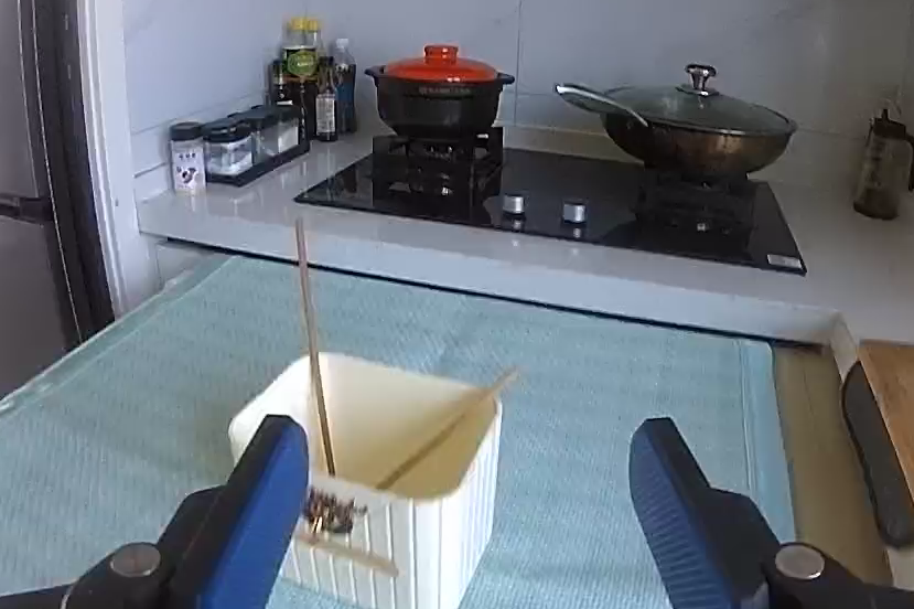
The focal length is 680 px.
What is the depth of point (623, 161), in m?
1.27
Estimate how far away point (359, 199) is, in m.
1.03
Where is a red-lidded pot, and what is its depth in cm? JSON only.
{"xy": [436, 92], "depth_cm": 103.9}
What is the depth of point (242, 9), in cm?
117.9
